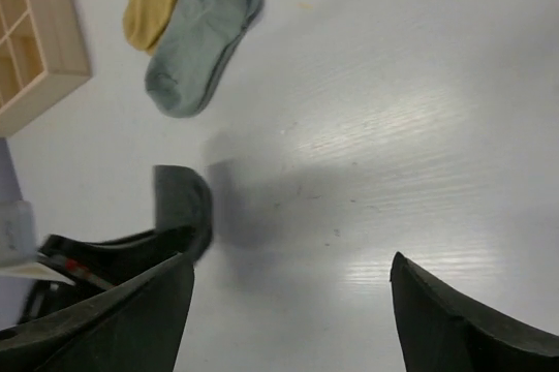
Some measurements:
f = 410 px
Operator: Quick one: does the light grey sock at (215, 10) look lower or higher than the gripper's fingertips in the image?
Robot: higher
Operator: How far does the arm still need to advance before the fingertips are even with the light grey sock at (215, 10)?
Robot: 11.5 inches
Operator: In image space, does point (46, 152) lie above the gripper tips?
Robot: yes
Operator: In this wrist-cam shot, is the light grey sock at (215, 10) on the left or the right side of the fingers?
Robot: left
